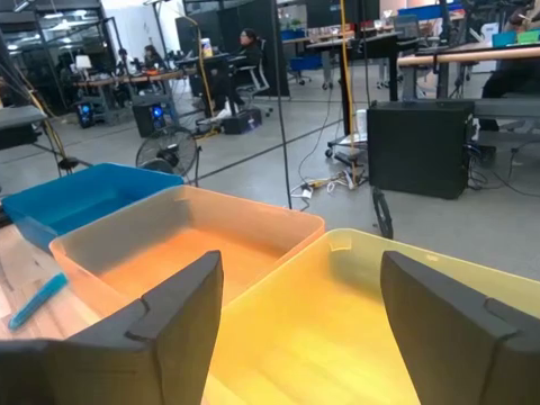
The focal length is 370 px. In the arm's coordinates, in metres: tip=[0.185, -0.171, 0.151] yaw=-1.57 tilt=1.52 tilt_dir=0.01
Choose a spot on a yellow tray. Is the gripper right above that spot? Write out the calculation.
Yellow tray: pixel (307, 350)
Going straight down, the gripper lands: below the image
Offset right in the image ≈ -0.001 m
Offset up in the image ≈ 0.133 m
Image right, in the arm's axes = (cos(yaw), sin(yaw)) = (cos(-1.57), sin(-1.57)) = (0.001, -1.000)
Image up, in the arm's axes = (-sin(yaw), cos(yaw)) = (1.000, 0.001)
Move = offset right × image right + offset up × image up = -0.001 × (0.001, -1.000) + 0.133 × (1.000, 0.001) = (0.133, 0.001) m
Target = tip + move = (0.185, -0.171) + (0.133, 0.001) = (0.318, -0.170) m
Distance to move = √(0.133² + 0.001²) = 0.133 m
Lined up (within 0.02 m)? 0.133 ≥ 0.02, so no
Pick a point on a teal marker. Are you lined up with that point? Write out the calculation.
Teal marker: pixel (54, 285)
Going straight down, the gripper lands: below the image
Offset right in the image ≈ -0.293 m
Offset up in the image ≈ 0.267 m
Image right, in the arm's axes = (cos(yaw), sin(yaw)) = (cos(-1.57), sin(-1.57)) = (0.001, -1.000)
Image up, in the arm's axes = (-sin(yaw), cos(yaw)) = (1.000, 0.001)
Move = offset right × image right + offset up × image up = -0.293 × (0.001, -1.000) + 0.267 × (1.000, 0.001) = (0.267, 0.293) m
Target = tip + move = (0.185, -0.171) + (0.267, 0.293) = (0.452, 0.122) m
Distance to move = √(0.267² + 0.293²) = 0.396 m
Lined up (within 0.02 m)? 0.396 ≥ 0.02, so no
